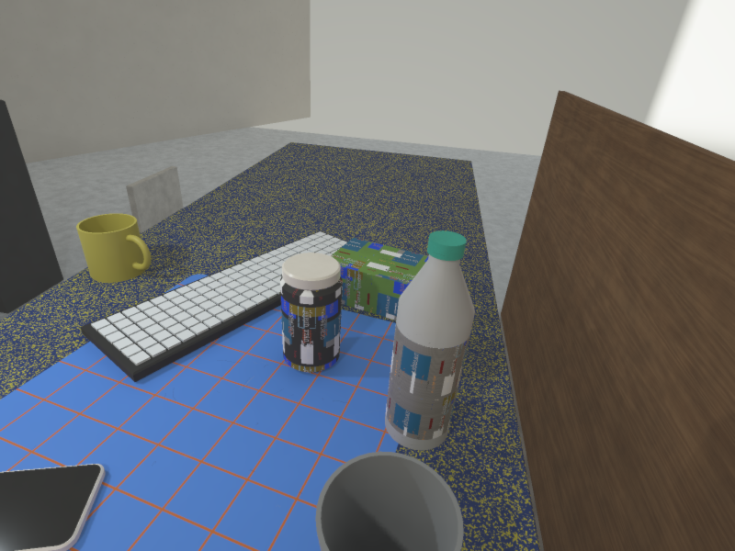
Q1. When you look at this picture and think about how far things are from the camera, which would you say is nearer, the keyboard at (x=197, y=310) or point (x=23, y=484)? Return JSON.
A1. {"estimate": "point (x=23, y=484)"}

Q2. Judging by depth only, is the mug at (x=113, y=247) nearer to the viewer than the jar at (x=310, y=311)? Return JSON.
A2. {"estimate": false}

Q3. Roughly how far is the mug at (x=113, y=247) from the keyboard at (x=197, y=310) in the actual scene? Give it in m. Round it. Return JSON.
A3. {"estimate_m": 0.18}

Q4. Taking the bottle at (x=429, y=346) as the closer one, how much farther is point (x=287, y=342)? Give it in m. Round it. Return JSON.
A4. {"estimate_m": 0.13}

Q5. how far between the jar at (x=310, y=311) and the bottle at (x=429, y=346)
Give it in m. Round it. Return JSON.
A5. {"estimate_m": 0.15}

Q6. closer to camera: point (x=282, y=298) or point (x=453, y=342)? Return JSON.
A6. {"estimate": "point (x=453, y=342)"}

